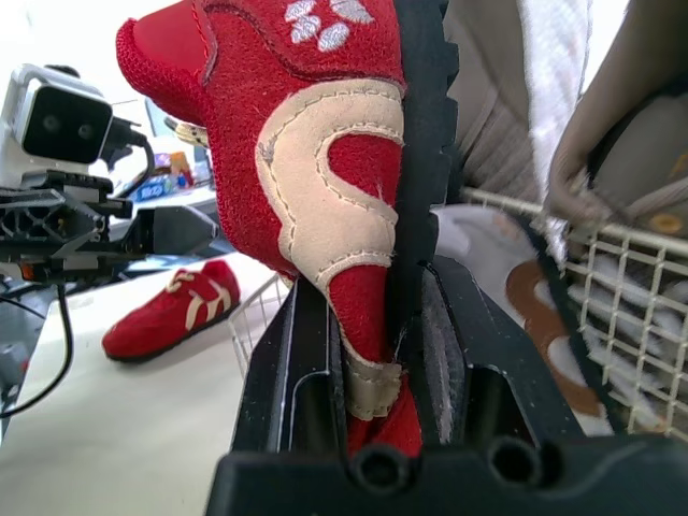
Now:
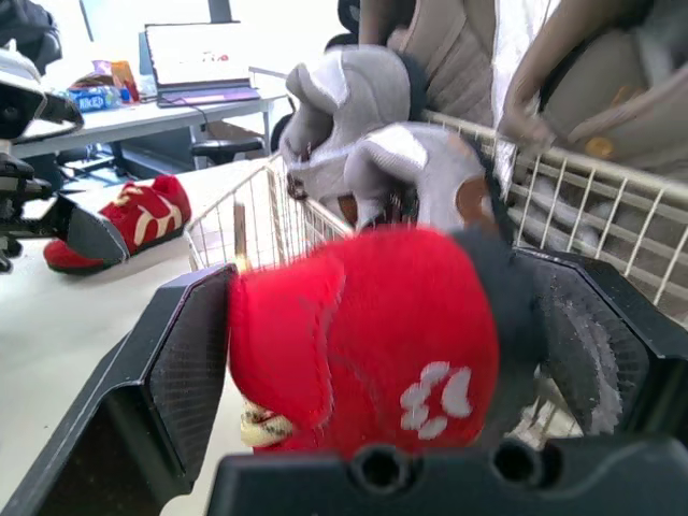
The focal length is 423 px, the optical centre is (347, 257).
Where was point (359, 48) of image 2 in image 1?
hidden
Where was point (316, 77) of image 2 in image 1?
hidden
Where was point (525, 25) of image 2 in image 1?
[561, 94]
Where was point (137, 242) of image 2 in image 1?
[188, 327]
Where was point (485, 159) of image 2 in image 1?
[535, 236]
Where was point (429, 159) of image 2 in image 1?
[472, 246]
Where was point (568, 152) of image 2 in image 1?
[629, 228]
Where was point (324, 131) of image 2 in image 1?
hidden
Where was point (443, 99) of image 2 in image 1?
[482, 174]
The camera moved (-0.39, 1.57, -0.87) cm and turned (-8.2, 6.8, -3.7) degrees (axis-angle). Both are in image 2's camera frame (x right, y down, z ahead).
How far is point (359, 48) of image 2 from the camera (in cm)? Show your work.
Match in image 1: hidden, so can't triangulate
Depth ≈ 21.7 cm
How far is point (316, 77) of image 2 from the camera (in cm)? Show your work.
Match in image 1: hidden, so can't triangulate
Depth ≈ 20.3 cm
